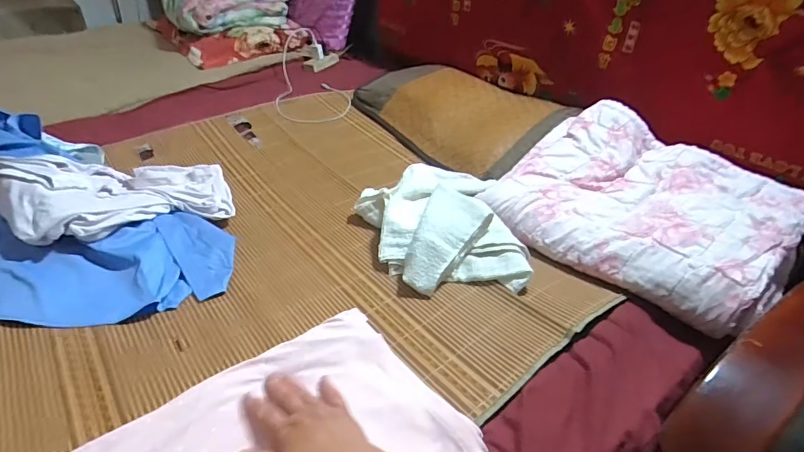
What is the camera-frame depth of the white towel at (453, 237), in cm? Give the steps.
Edges: (354, 205), (531, 275)
Actual size across the line of sight ≈ 32.4 cm
Apparent size = √((531 − 354)² + (275 − 205)²) = 190 px
Focal length ≈ 470 px
Depth = focal length × actual size ÷ apparent size = 470 × 32.4 ÷ 190 = 80.1 cm
